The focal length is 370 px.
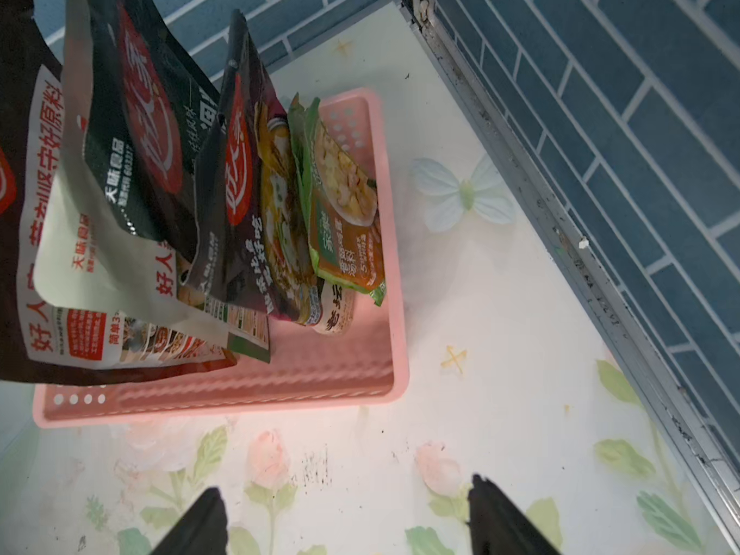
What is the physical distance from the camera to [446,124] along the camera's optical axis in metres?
0.416

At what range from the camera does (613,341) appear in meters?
0.365

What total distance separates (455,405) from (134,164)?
11.84 inches

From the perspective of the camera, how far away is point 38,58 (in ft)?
0.665

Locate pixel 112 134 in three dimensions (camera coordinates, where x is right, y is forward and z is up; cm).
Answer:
(-11.0, 14.8, 5.7)

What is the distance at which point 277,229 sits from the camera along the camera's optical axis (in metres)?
0.249

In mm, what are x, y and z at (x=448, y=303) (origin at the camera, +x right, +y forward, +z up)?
(74, 364, -24)

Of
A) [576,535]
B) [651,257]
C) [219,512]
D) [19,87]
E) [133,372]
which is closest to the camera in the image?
[219,512]

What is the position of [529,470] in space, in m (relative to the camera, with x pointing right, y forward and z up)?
(0.133, 0.317, -0.153)

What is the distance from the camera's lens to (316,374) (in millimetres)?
359

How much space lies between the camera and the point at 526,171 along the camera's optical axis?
1.454 ft

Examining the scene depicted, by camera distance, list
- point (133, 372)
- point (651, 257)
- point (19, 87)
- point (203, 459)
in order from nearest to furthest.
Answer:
point (19, 87)
point (133, 372)
point (651, 257)
point (203, 459)

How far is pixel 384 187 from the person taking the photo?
12.26 inches

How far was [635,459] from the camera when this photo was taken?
0.310 metres

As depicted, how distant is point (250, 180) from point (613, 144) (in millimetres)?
284

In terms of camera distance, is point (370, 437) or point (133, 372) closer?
point (133, 372)

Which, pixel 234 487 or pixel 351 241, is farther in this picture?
pixel 234 487

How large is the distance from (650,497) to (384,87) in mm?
443

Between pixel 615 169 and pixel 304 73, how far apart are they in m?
0.354

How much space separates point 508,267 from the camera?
365 millimetres

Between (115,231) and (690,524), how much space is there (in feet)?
1.418

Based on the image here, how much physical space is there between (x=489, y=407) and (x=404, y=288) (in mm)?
126

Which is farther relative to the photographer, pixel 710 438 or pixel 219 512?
pixel 710 438
